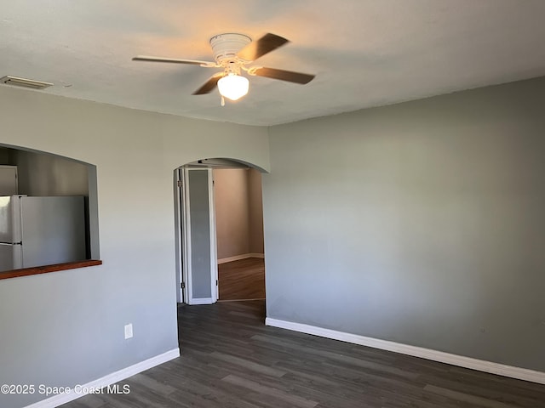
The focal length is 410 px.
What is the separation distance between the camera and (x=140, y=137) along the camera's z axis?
3701 mm

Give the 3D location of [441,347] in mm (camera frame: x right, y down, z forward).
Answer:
(1506, 1278, 3645)

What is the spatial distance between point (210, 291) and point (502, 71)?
450cm

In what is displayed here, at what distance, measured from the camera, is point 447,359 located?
3.60 metres

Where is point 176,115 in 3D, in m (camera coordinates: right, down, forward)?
(-0.93, -0.86, 3.97)

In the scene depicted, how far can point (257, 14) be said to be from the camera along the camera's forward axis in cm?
185

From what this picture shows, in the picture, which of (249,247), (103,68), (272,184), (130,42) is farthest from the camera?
(249,247)

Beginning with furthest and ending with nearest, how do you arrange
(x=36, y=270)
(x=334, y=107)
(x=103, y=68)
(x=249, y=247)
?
(x=249, y=247) > (x=334, y=107) > (x=36, y=270) > (x=103, y=68)

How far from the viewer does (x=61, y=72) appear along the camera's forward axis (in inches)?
103

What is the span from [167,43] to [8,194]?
4.07 meters

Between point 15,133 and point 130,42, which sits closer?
point 130,42

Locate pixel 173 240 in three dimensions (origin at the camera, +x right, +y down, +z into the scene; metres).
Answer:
(-0.97, 0.35, 4.00)

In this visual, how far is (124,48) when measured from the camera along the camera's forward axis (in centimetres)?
222

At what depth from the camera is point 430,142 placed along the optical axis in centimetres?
365

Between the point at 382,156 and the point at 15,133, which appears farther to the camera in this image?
the point at 382,156

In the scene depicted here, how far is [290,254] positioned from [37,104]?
9.45ft

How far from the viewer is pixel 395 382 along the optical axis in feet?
10.8

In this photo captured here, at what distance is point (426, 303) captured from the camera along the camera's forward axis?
371cm

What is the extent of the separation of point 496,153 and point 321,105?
60.6 inches

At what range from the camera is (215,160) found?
581 cm

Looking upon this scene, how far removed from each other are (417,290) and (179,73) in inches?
109

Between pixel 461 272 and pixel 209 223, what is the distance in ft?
11.7
